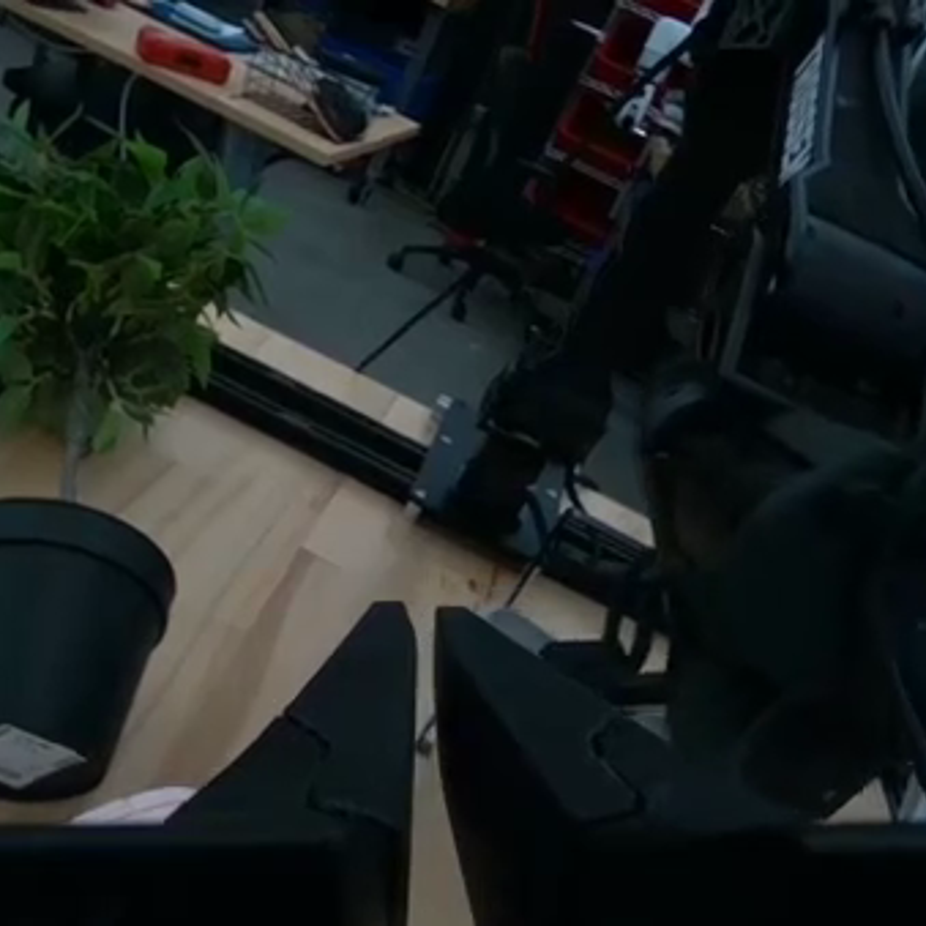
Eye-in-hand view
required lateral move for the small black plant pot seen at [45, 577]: Left
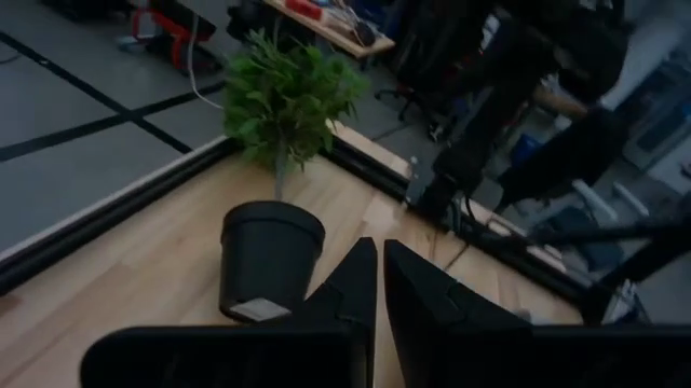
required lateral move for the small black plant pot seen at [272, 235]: Left
